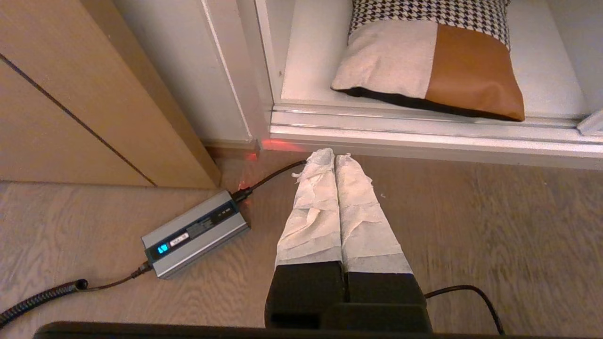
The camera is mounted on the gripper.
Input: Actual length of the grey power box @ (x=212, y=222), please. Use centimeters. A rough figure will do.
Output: ~21 centimeters
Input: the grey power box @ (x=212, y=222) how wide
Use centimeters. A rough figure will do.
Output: ~10 centimeters
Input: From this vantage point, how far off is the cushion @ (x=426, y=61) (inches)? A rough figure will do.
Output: ~26 inches
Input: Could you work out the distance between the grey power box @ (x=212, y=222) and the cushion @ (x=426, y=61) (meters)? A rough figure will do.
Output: ~0.58 meters
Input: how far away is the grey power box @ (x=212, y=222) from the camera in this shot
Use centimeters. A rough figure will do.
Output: ~67 centimeters
